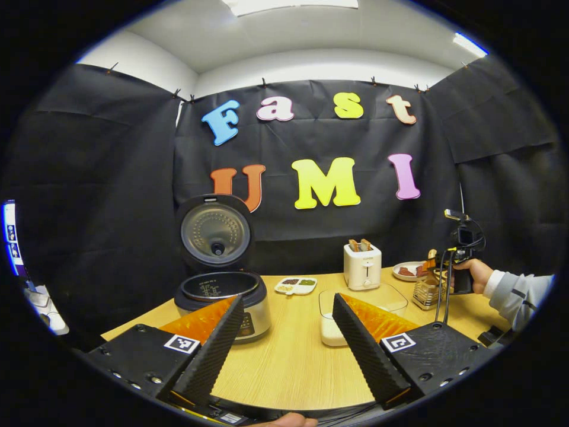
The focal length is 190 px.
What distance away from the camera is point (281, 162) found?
1021 millimetres

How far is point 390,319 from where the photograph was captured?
89 millimetres

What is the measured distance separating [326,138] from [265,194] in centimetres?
50.7

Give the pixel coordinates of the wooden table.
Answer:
(289, 367)

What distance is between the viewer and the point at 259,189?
1.020 metres

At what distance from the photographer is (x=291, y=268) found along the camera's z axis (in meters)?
0.965

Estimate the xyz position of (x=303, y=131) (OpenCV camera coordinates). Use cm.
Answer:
(10.4, -54.4, 101.2)

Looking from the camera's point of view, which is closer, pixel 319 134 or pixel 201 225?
pixel 201 225

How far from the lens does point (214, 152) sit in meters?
1.075

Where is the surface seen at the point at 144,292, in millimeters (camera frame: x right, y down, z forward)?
(-767, 474, 723)

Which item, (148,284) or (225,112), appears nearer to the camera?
(148,284)

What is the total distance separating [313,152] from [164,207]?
0.936m

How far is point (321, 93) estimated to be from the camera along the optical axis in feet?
3.272

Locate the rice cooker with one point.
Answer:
(222, 292)

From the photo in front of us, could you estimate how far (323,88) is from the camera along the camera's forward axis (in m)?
0.995

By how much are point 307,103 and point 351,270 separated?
110.7cm

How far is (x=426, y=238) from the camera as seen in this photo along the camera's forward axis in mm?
865

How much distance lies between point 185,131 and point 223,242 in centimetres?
105.6
